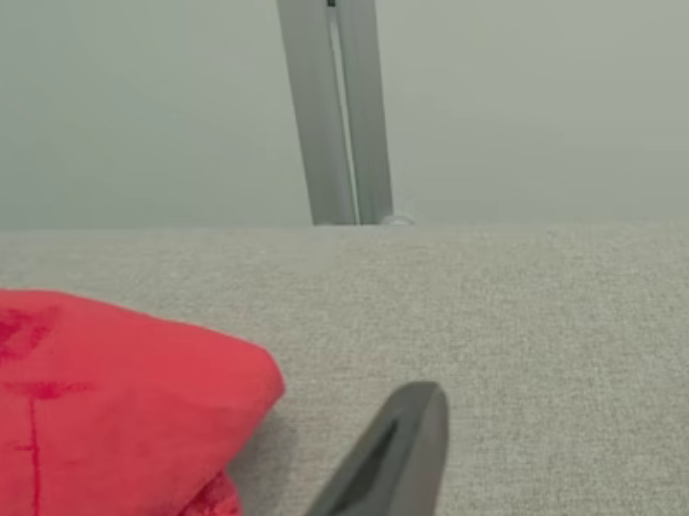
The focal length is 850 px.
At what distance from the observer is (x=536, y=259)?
0.405 metres

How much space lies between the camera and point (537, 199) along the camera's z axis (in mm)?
731

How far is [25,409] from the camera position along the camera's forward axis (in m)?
0.220

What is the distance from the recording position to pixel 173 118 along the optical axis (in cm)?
74.4

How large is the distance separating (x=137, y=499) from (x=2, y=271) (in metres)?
0.249

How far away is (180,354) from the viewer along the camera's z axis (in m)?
0.259

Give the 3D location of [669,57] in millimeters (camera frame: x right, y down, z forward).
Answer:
(256, -163, 658)

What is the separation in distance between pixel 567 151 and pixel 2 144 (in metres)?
0.451

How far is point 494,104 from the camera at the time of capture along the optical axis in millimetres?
701

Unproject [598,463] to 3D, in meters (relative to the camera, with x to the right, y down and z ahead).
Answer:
(0.081, 0.067, 0.265)

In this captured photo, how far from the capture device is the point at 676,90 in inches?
26.30

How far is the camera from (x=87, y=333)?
0.263 meters

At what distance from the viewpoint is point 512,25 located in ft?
2.193

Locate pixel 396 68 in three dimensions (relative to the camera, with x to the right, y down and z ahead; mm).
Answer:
(43, -149, 700)
